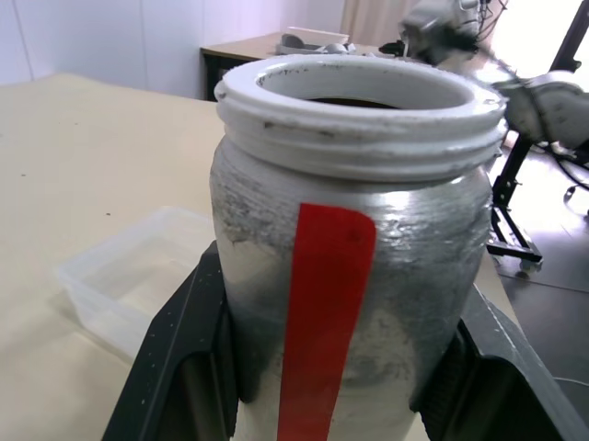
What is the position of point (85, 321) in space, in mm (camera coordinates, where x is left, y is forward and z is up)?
(146, 250, -69)

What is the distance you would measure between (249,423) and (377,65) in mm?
74

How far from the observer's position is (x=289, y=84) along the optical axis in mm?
67

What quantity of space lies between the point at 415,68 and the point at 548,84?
1.151 feet

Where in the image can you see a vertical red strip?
[324, 312]

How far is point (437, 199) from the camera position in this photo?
0.055m

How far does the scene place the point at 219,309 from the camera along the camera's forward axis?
0.064 m

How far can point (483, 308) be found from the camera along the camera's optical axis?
6.7cm

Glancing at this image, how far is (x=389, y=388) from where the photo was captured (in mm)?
61

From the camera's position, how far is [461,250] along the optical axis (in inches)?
2.24

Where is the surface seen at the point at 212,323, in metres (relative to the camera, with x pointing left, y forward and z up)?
(0.014, 0.062, -0.017)

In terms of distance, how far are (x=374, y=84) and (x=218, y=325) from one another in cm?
5.2

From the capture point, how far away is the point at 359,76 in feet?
0.224

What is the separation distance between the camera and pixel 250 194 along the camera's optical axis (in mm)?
57

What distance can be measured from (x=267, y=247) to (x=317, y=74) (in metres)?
0.035
